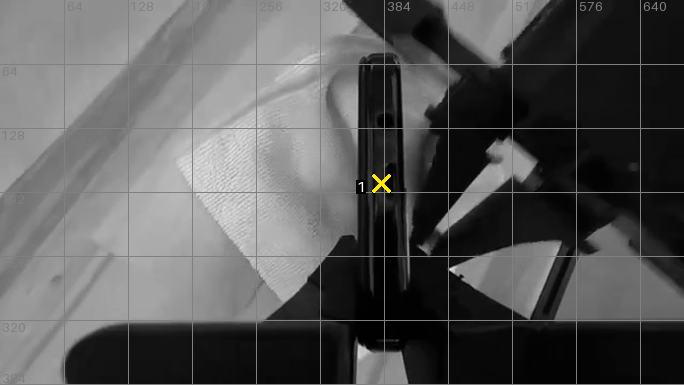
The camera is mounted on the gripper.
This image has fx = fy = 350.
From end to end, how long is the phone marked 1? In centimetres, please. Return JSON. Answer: {"estimate_cm": 7.0}
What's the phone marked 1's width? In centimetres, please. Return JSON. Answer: {"estimate_cm": 1.1}
